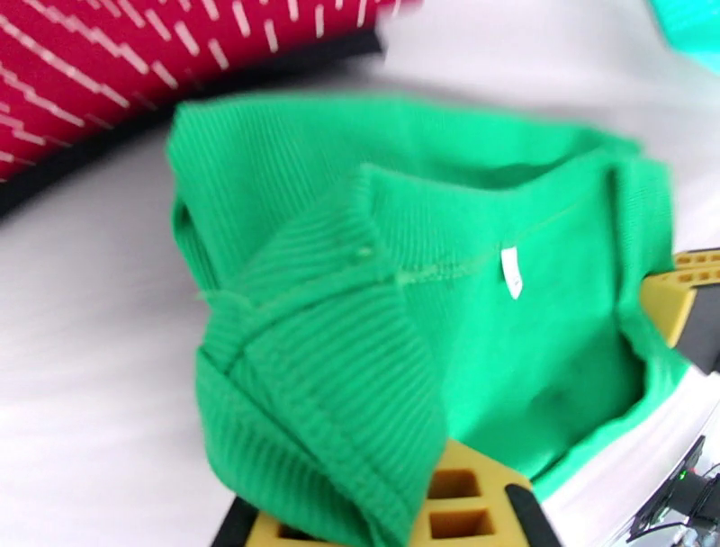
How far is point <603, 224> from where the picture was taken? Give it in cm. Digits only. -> 16.8
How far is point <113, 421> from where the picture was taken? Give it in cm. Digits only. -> 11.7
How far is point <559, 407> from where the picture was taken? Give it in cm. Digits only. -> 15.8
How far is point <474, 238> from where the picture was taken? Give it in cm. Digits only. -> 13.5
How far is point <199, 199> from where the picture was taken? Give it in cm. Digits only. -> 9.8
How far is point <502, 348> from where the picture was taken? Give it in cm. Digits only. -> 15.2
